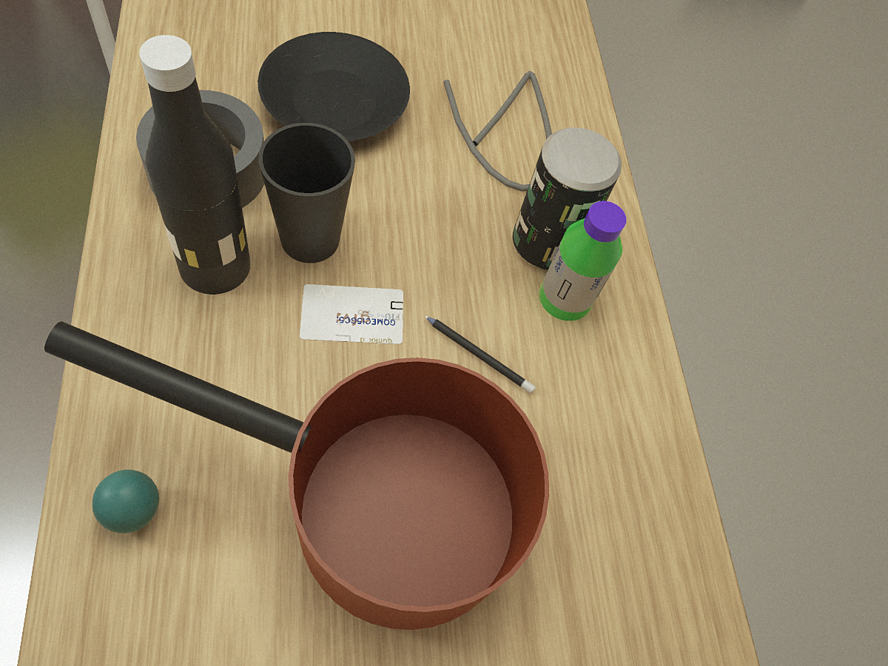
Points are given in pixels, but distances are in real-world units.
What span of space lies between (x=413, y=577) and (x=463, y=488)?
78mm

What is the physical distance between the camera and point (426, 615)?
1.556 ft

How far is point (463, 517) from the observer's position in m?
0.582

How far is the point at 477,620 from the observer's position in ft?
1.810

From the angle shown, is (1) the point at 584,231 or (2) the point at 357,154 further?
(2) the point at 357,154

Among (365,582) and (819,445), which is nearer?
(365,582)

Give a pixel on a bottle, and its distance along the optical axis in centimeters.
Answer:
(193, 173), 52.3 centimeters

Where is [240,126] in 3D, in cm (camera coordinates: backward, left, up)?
(-69.3, 18.4, 18.6)

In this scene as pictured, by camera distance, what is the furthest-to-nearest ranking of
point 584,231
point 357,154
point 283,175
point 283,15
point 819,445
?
1. point 819,445
2. point 283,15
3. point 357,154
4. point 283,175
5. point 584,231

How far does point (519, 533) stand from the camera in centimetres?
55.0

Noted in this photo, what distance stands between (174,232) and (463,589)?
1.120 ft

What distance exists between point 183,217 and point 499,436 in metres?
0.281

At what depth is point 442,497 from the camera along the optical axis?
58.7 cm

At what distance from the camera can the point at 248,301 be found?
0.651 metres

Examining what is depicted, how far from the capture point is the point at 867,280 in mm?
1577

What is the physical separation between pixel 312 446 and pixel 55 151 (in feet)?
3.951

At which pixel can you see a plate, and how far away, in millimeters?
(334, 83), 778 millimeters

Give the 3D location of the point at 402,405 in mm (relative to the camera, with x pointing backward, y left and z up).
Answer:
(-600, 33, -57)

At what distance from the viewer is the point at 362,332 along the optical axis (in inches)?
25.59
